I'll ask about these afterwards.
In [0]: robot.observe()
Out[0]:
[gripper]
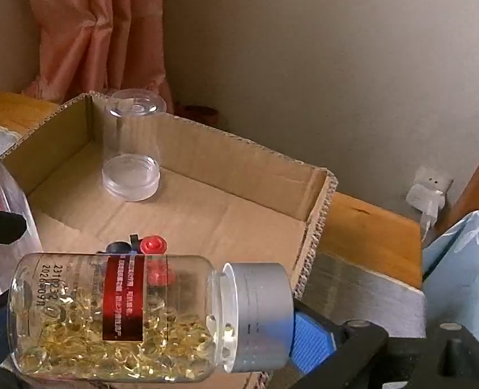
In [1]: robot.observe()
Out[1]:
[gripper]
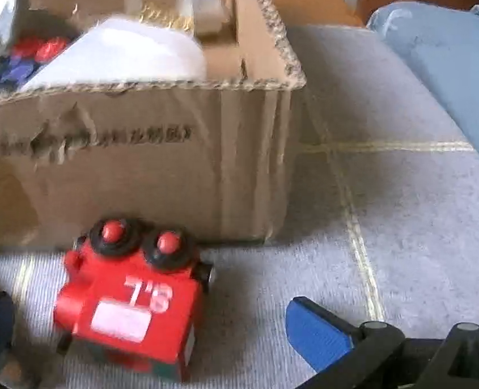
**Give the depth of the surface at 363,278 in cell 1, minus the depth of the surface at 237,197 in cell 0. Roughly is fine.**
-236 mm.

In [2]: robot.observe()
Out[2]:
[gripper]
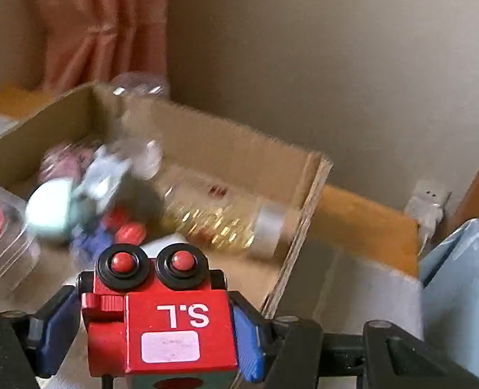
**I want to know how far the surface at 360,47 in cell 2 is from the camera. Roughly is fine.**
823 mm.

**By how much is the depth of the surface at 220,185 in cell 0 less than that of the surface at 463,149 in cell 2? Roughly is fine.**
428 mm.

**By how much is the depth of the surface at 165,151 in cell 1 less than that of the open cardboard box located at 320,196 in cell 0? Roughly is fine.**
229 mm.

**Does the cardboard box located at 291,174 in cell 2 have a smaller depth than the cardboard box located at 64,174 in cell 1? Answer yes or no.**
No.

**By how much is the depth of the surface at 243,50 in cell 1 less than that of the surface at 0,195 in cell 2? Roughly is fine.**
37 mm.

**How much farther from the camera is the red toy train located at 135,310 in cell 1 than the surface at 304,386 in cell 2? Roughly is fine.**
56 mm.

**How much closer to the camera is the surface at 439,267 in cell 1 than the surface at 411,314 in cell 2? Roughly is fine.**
169 mm.

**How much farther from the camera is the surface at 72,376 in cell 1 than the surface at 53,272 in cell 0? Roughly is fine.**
26 mm.

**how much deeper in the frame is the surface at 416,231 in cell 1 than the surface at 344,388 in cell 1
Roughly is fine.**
123 mm.

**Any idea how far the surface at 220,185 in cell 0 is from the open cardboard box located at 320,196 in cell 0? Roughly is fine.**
101 mm.

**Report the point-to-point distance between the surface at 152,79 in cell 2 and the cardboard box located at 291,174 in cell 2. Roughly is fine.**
152 mm.

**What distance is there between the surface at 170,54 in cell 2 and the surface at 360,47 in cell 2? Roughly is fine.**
465 mm.

